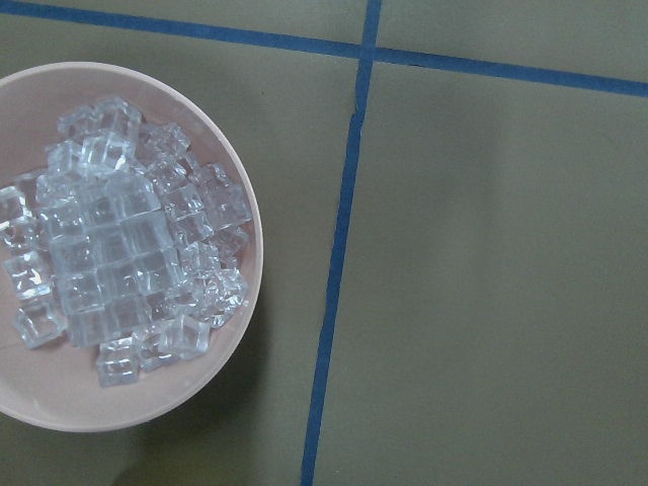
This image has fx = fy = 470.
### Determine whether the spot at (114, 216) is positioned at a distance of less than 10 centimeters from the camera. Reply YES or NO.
NO

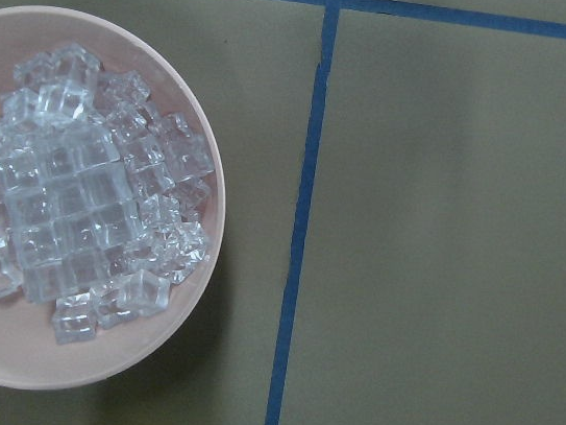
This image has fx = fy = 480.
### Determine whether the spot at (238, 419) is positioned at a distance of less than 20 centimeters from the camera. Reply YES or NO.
NO

